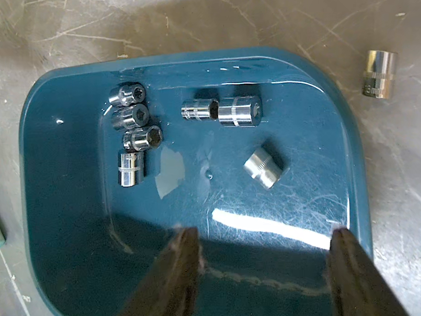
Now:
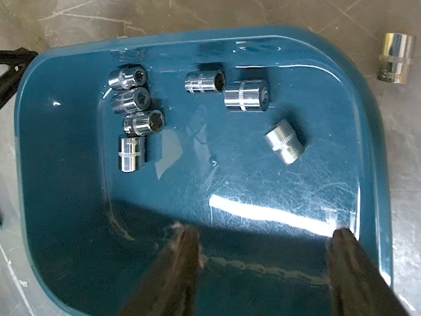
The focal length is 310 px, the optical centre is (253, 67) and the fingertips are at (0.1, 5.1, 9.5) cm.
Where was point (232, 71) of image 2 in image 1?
[226, 88]
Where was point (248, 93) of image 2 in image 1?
[240, 108]
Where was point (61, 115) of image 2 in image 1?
[64, 132]
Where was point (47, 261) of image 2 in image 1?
[49, 275]
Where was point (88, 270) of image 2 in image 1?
[89, 283]
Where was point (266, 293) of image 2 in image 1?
[261, 304]
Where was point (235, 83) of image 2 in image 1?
[228, 99]
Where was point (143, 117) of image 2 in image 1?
[141, 133]
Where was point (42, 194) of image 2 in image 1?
[45, 209]
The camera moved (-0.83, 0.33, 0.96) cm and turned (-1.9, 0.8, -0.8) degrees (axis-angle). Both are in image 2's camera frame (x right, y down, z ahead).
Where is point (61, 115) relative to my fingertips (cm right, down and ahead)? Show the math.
Match in image 1: (64, 132)
Lens distortion: small
Corrected for the turn = (64, 132) rotated by (1.9, -0.8, 0.8) degrees = (58, 119)
Parallax in y = 119 - 115 = 4 px, too small to triangulate
Depth: about 24.2 cm
Right of the camera: about -15.0 cm
Down from the camera: about 3.5 cm
Offset = (right, down, depth) - fingertips = (-15.0, 3.5, 24.2) - (0.1, 5.1, 9.5) = (-15.1, -1.6, 14.7) cm
Between the fingers? no
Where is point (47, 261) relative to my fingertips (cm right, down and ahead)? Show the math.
Match in image 1: (49, 275)
Lens distortion: small
Corrected for the turn = (49, 275) rotated by (1.9, -0.8, 0.8) degrees = (44, 259)
Parallax in x = 44 - 47 = -3 px, too small to triangulate
Depth: about 21.9 cm
Right of the camera: about -14.6 cm
Down from the camera: about 12.8 cm
Offset = (right, down, depth) - fingertips = (-14.6, 12.8, 21.9) - (0.1, 5.1, 9.5) = (-14.7, 7.7, 12.4) cm
Between the fingers? no
